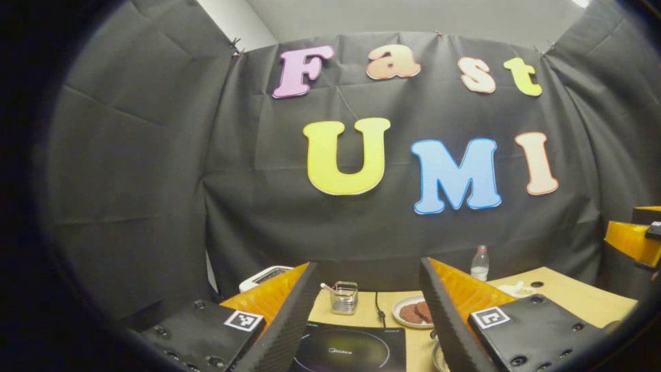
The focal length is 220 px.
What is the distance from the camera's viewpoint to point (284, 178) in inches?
34.08

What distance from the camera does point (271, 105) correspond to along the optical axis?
0.946 metres

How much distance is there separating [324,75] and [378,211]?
76.3 centimetres

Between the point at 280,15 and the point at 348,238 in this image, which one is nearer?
the point at 348,238

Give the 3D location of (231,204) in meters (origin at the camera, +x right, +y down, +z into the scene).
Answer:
(-0.449, 0.103, 0.900)

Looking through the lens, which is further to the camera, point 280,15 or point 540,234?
point 280,15

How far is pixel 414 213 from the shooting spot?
2.501 feet

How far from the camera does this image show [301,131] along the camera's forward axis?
2.892 feet

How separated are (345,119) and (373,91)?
20.3 cm

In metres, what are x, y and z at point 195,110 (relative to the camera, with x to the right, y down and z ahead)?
(-0.686, -0.394, 0.853)

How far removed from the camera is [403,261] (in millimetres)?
753

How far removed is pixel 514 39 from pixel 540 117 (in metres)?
1.871

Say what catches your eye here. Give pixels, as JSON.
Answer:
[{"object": "cooktop", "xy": [344, 359]}]

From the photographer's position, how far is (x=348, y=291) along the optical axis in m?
0.662

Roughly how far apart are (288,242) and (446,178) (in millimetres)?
693

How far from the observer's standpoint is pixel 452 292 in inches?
3.54

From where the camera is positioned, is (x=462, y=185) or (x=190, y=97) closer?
(x=462, y=185)

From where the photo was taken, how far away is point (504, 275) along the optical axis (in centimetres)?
60.0
